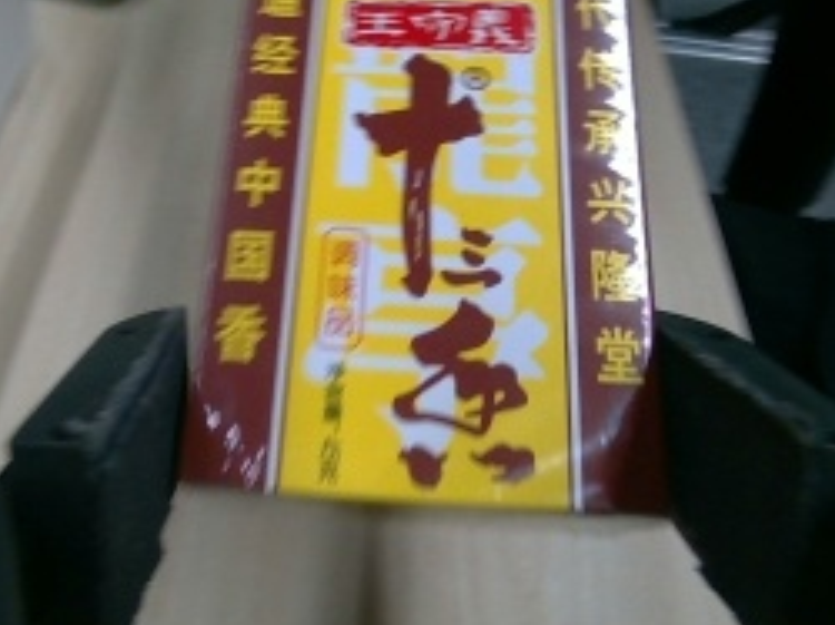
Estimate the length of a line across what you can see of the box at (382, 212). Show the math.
True span ≈ 5.2 cm
Endpoints: (222, 212), (642, 212)
Span in pixels = 642 - 222 = 420 px
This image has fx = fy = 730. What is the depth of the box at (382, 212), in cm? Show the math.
Distance from the camera = focal length * true span / span in pixels = 730 * 5.2 / 420 = 9.0 cm
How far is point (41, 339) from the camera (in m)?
0.189
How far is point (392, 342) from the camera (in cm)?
8.5
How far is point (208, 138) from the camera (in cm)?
23.4
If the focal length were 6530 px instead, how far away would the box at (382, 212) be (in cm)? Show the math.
Distance from the camera = focal length * true span / span in pixels = 6530 * 5.2 / 420 = 80.8 cm
